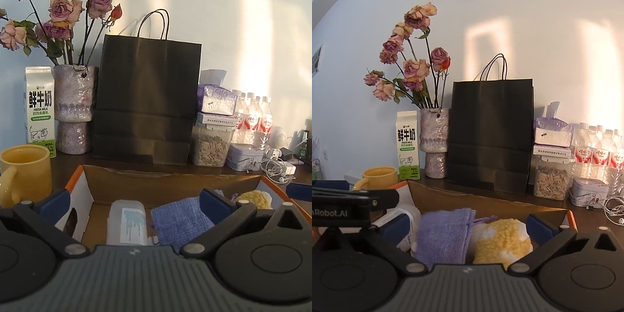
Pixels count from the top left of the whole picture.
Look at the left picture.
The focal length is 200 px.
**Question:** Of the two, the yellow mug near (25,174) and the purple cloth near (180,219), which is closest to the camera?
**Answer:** That's the purple cloth.

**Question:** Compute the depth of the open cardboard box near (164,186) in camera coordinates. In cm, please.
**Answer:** Somewhere near 32.3 cm.

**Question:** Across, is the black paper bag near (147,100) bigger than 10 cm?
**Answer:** Yes.

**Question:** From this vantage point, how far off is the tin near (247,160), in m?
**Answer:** I'd estimate 0.524 m.

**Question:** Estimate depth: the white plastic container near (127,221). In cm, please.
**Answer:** 20.2 cm or so.

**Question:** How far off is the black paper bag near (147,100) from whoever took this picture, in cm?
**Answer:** The depth is 51.2 cm.

